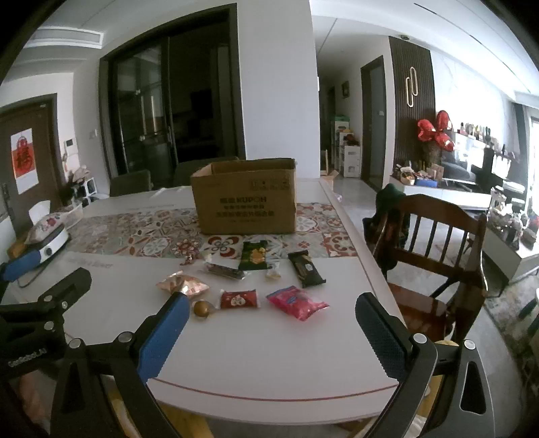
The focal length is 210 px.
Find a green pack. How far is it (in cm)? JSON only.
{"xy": [254, 256], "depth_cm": 39.4}
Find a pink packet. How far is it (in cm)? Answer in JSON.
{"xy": [296, 302], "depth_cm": 27.0}
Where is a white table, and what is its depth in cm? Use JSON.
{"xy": [270, 354], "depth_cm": 22.6}
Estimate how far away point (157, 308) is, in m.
0.29
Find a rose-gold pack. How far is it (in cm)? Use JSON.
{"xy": [184, 285], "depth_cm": 29.5}
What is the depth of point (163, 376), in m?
0.19
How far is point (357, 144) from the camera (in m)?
3.38
